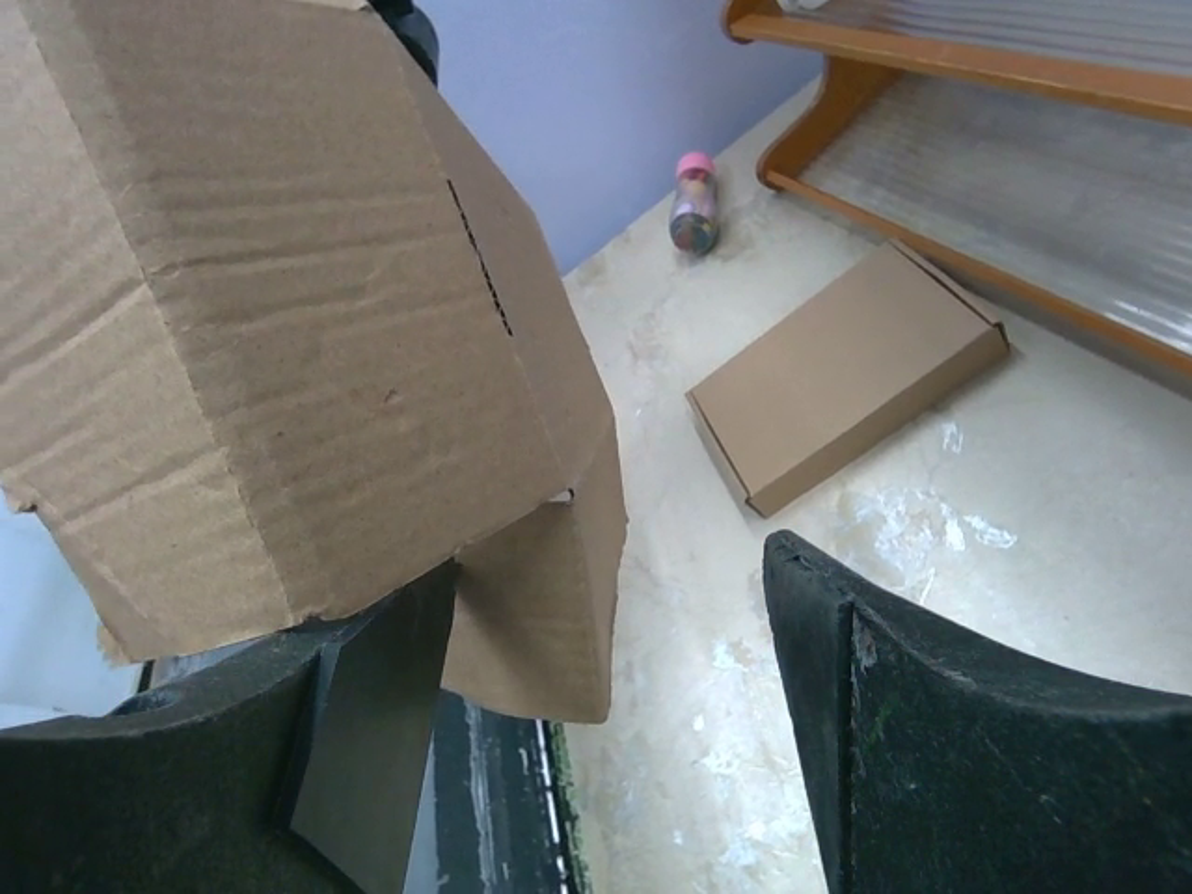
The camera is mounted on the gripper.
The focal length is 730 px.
What is the real-world size of the paper box at 891,336 at its longest? A rough figure will do.
208 millimetres.
